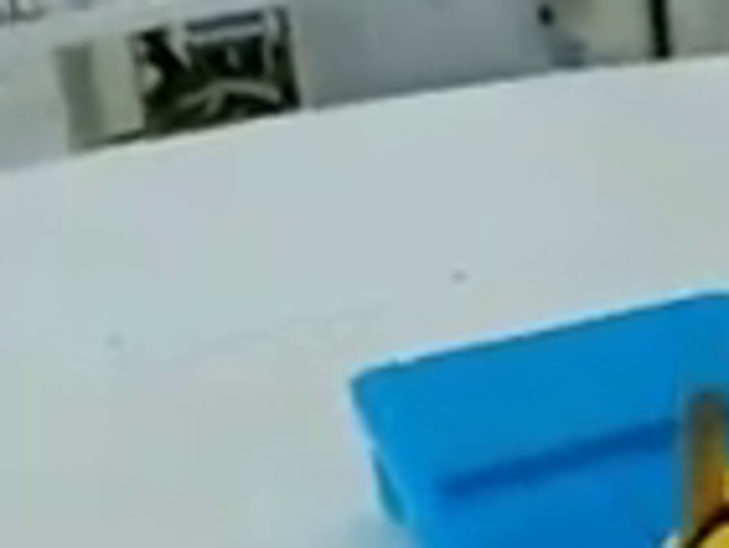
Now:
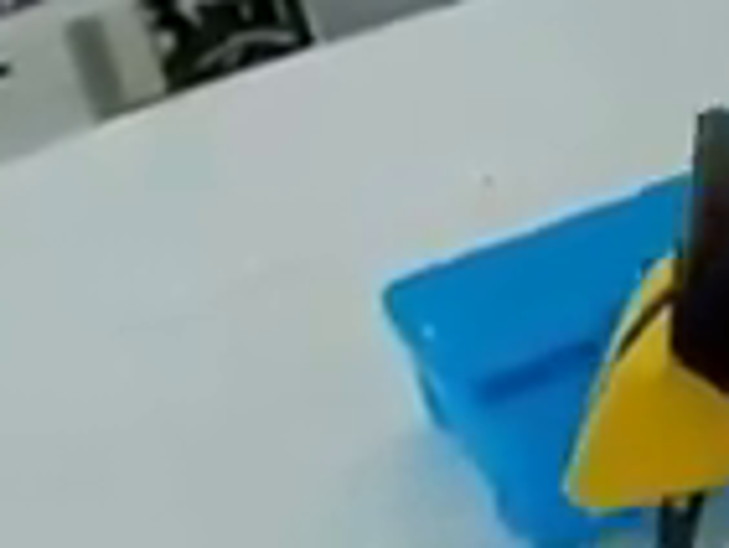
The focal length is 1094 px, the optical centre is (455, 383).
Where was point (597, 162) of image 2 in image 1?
[574, 277]
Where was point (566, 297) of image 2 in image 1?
[533, 409]
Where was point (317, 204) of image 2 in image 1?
[293, 274]
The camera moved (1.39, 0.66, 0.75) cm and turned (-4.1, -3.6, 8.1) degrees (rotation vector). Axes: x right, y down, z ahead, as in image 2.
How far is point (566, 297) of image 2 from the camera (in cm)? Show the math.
Same point in image 1: (533, 409)
Lens distortion: small
With the camera's turn undone = (533, 409) rotated by (4.1, 3.6, -8.1) degrees = (600, 315)
Disparity in x = 600 - 566 = 34 px
Pixels from centre = 600 - 455 = 145 px
Depth = (focal length × move right - pixels from centre × move ahead) / disparity = (1094 × 1.39 - 145 × 0.75) / 34 = (1520.66 - 108.75) / 34 = 1411.91 / 34 = 41.5 cm
